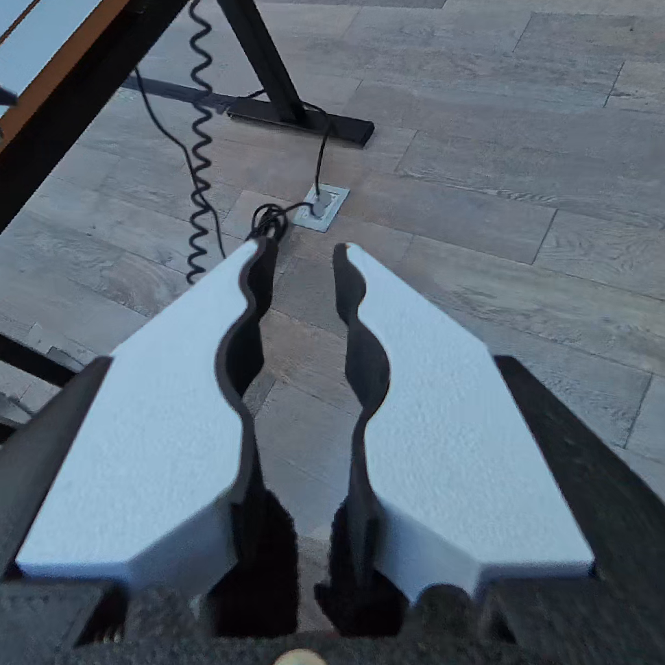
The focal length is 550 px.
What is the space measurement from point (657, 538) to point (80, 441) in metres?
0.076

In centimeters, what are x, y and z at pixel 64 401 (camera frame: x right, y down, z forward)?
(-4.2, 1.0, 8.5)

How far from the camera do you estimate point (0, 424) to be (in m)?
1.324

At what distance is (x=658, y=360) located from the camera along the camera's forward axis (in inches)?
45.10

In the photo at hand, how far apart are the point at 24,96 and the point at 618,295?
1189mm

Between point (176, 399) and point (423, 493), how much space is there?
40 millimetres

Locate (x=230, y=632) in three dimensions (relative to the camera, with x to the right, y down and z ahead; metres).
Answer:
(-0.063, 0.180, 0.341)

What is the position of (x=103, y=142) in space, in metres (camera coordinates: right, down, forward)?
(-0.898, -0.746, 2.075)

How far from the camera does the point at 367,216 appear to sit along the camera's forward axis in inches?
59.99

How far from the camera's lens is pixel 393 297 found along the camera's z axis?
110 mm

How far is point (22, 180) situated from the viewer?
0.842 meters

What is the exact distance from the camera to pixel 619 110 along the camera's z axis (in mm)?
1415

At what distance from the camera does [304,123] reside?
1.707 metres

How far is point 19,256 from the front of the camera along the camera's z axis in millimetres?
1940

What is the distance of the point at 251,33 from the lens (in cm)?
143.7
